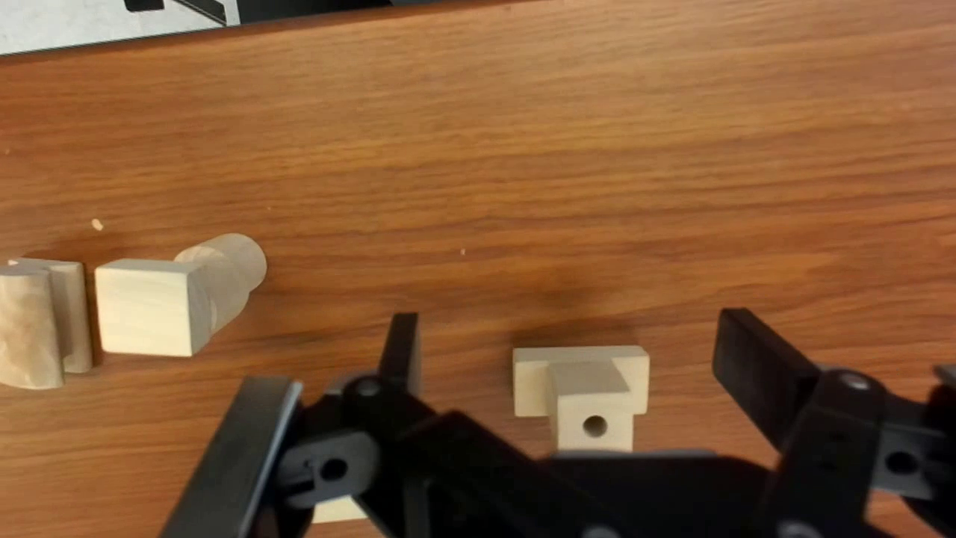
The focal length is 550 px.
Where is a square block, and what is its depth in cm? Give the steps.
Location: (154, 305)
Edge pixels: (153, 261), (153, 354)
Span in the image = 354 - 261 = 93 px
Actual span: about 3.1 cm
Depth = focal length * actual span / span in the image = 550 * 3.1 / 93 = 18.3 cm
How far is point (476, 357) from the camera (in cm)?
25.8
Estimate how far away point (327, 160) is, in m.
0.24
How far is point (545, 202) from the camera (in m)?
0.24
